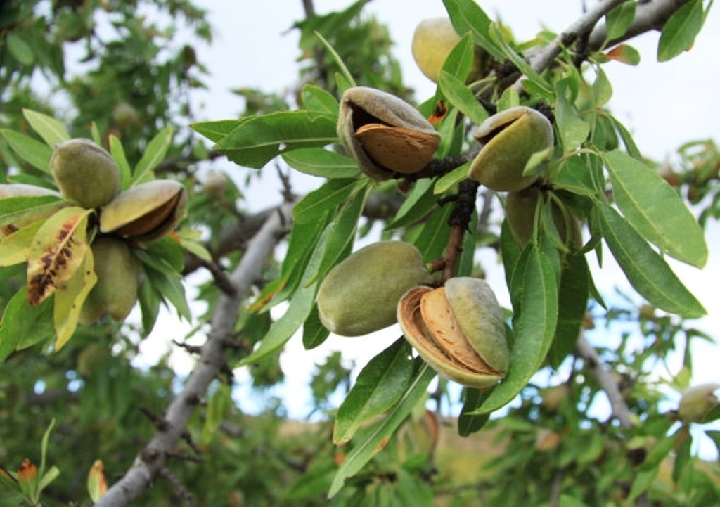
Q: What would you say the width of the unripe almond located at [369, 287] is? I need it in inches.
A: 1.2 inches
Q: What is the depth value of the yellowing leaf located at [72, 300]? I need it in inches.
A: 17.7 inches
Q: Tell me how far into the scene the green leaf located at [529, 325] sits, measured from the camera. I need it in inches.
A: 14.9 inches
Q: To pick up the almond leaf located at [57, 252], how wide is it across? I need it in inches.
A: 0.9 inches
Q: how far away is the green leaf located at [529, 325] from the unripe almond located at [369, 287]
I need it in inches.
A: 2.4 inches
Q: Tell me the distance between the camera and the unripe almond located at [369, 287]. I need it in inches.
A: 15.8 inches
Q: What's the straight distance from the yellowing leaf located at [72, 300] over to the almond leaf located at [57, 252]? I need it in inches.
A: 0.8 inches
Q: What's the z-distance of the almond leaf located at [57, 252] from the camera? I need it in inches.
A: 17.4 inches
